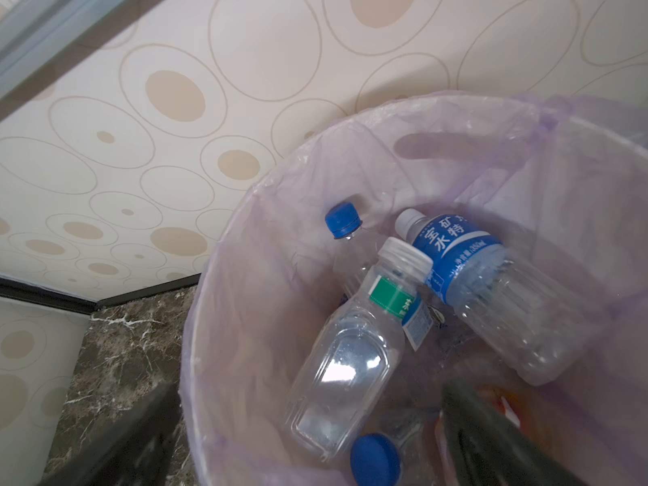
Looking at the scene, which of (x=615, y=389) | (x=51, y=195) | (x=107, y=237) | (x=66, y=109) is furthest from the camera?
(x=107, y=237)

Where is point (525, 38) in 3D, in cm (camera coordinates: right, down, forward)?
(19.2, -18.4, 27.1)

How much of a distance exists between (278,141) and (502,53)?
253 millimetres

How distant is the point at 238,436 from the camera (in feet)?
0.524

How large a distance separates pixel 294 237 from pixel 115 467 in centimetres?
20.5

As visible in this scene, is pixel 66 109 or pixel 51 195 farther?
pixel 51 195

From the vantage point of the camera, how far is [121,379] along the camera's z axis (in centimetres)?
56.8

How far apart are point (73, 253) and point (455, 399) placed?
0.705 metres

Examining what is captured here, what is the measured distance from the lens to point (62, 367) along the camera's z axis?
659mm

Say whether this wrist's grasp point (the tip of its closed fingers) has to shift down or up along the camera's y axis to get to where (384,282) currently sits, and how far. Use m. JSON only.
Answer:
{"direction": "up", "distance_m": 0.021}

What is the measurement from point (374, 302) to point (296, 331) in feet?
0.349

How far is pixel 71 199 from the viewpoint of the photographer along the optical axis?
39.6cm

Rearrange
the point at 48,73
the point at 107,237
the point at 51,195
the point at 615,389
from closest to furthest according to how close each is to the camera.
the point at 615,389
the point at 48,73
the point at 51,195
the point at 107,237

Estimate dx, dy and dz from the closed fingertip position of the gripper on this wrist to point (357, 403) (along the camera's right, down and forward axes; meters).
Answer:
(0.030, 0.060, 0.106)

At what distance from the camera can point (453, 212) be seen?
10.28 inches

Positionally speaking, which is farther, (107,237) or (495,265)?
(107,237)

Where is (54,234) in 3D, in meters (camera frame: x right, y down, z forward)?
(-0.487, -0.015, 0.465)

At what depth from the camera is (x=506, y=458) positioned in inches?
2.53

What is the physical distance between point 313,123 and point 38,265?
2.182 feet

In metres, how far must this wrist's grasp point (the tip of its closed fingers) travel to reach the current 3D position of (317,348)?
0.126

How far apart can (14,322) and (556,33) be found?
1057mm

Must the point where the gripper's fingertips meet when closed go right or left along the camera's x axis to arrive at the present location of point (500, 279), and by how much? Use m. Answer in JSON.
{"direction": "right", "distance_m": 0.132}

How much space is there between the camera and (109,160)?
0.344 metres

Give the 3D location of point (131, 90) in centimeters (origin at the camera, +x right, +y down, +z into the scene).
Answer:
(-20.0, -14.8, 27.1)

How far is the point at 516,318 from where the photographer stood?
0.638ft

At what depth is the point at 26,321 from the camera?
61.5cm
